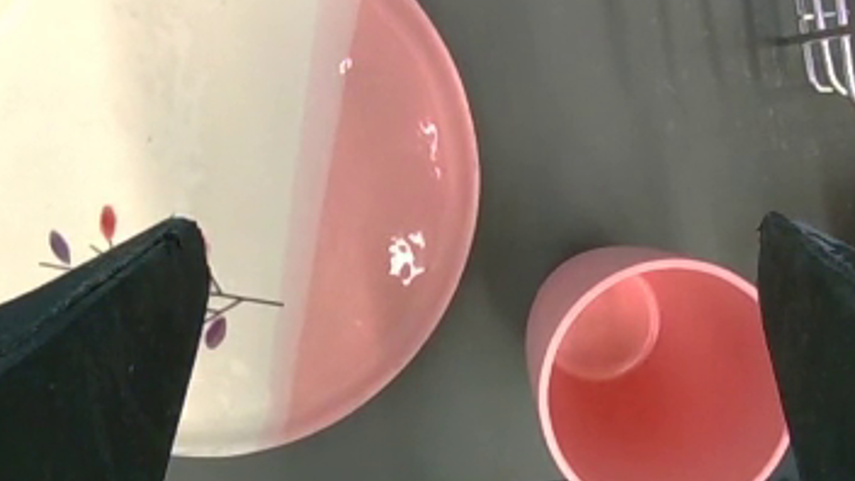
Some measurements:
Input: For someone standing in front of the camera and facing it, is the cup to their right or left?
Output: left
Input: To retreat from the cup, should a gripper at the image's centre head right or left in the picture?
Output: left
